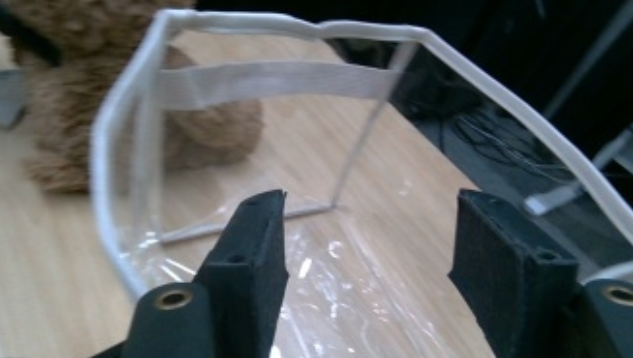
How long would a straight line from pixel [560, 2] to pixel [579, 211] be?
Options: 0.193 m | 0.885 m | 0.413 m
0.885 m
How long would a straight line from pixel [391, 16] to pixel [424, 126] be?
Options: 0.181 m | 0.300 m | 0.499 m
0.499 m
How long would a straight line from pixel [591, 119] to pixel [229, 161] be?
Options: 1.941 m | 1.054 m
1.941 m
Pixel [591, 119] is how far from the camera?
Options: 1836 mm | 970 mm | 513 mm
1836 mm
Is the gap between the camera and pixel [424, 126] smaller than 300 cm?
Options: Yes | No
Yes
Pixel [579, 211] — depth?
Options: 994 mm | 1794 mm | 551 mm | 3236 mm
1794 mm
